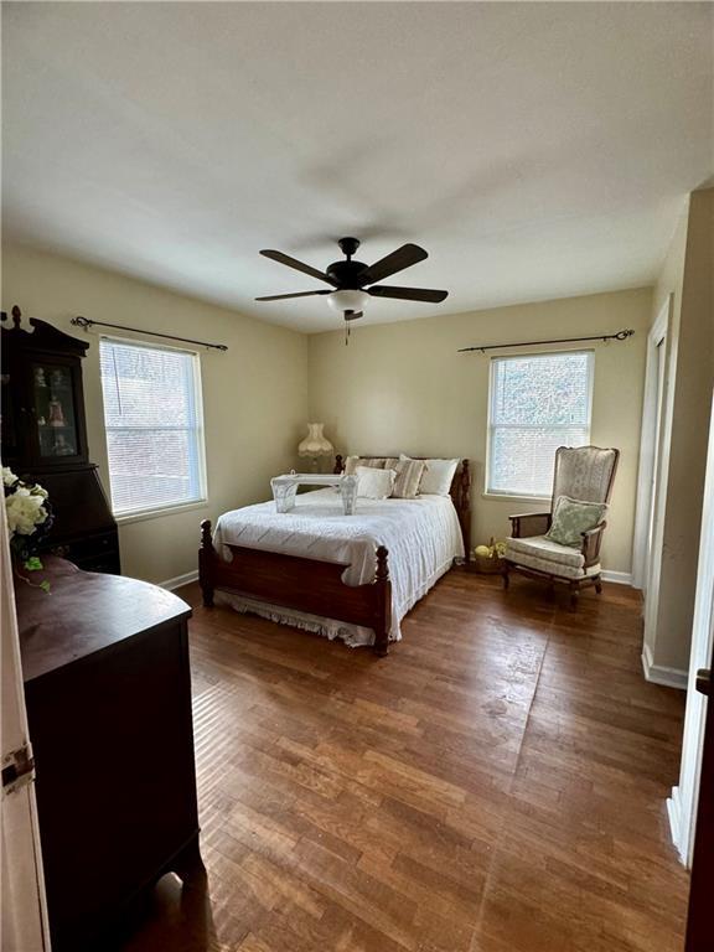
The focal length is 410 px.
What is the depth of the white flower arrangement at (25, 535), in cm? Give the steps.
Endpoints: (14, 473), (29, 585)
Actual size ≈ 34.1 cm
Size in pixels = sqrt((29 - 14)^2 + (585 - 473)^2) = 113 px
Distance = focal length * actual size / size in pixels = 410 * 34.1 / 113 = 123.7 cm
